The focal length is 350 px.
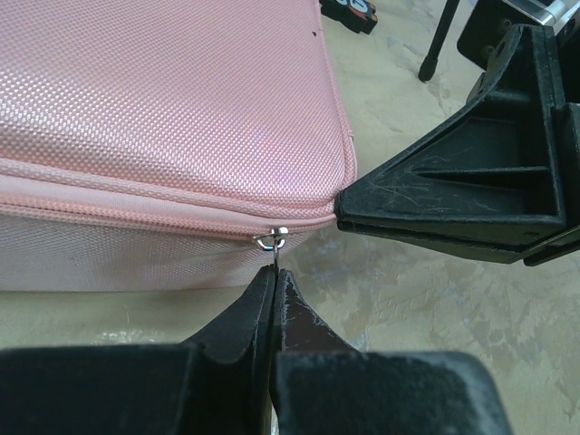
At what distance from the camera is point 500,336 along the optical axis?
11.34 inches

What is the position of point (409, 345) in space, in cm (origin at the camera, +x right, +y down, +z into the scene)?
(7.8, 8.7, 24.3)

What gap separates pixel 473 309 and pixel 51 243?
293 mm

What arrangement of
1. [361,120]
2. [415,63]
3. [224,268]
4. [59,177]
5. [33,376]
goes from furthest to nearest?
[415,63], [361,120], [224,268], [59,177], [33,376]

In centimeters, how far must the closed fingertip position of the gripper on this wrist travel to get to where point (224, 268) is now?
2.5

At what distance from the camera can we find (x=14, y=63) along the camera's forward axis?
0.318ft

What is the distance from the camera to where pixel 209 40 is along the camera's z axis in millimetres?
138

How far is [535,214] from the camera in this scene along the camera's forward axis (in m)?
0.136

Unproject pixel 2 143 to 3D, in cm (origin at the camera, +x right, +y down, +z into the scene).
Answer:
(-7.7, -2.0, 9.2)

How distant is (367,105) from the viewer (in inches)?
13.93

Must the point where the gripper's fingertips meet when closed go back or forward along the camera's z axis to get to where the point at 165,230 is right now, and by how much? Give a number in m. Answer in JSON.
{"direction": "back", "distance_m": 0.034}

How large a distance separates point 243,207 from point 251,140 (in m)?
0.026

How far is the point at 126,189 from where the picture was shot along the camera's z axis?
0.339ft

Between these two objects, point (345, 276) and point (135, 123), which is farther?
point (345, 276)

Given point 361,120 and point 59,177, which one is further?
point 361,120

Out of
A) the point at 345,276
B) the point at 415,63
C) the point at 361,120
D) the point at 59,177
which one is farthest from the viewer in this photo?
the point at 415,63

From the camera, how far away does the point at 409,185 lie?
14.6 centimetres

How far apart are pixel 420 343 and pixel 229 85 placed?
21.2 centimetres

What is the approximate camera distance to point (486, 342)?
277 millimetres

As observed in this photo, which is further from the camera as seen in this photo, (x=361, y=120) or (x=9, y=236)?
(x=361, y=120)

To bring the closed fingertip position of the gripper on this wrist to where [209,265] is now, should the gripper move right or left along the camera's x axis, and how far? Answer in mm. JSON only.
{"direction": "left", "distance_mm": 28}

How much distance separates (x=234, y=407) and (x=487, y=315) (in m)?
0.299

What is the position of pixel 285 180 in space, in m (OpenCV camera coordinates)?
(-0.004, -0.014, 0.126)

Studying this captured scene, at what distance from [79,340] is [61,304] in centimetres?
1.9

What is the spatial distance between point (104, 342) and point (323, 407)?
169 millimetres

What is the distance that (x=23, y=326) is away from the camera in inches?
6.06

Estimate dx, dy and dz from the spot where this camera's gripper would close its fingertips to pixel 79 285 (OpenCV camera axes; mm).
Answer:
(-89, 5, 9)
